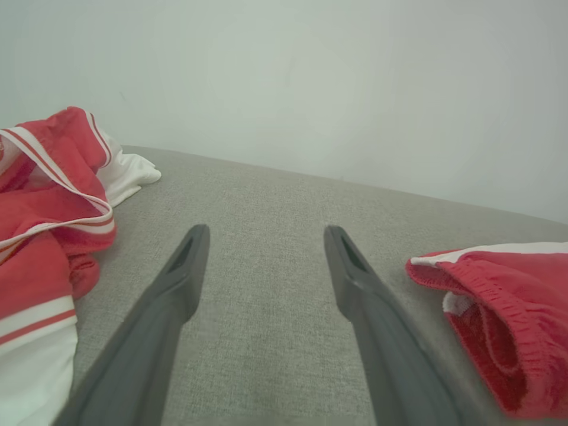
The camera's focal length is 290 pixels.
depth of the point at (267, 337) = 186 mm
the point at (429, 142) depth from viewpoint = 596 mm
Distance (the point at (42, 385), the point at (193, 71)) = 537 mm
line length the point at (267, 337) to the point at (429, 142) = 554 mm
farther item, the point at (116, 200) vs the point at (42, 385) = the point at (116, 200)
